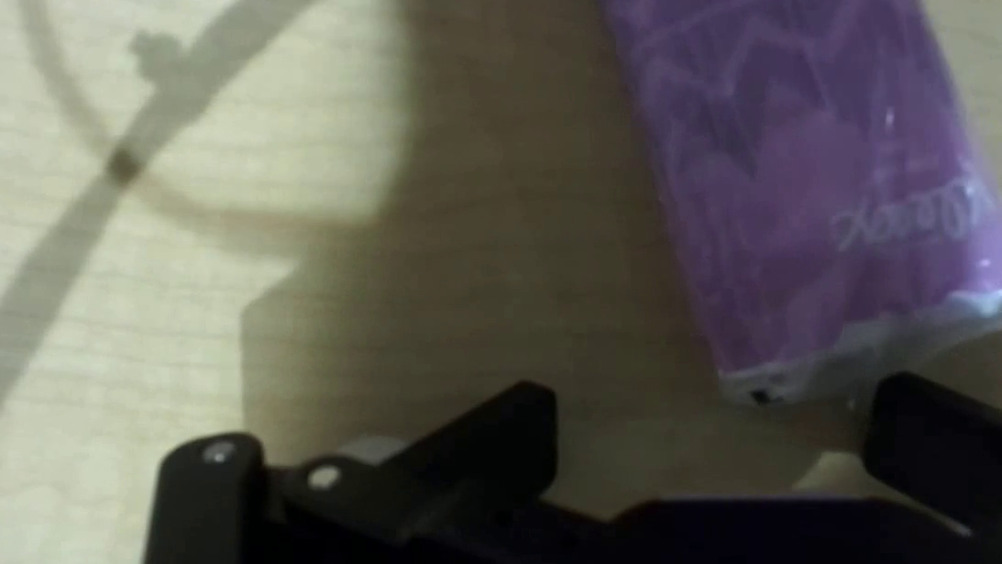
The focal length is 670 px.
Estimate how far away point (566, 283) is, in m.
0.134
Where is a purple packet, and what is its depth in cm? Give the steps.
Position in the image: (848, 248)
Endpoints: (658, 189), (957, 97)
Size in the image = √((957 - 658)² + (189 - 97)²) = 313 px
True size ≈ 5.2 cm
Depth = focal length · true size / size in the image = 670 · 5.2 / 313 = 11.1 cm
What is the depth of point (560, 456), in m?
0.134
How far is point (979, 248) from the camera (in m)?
0.112
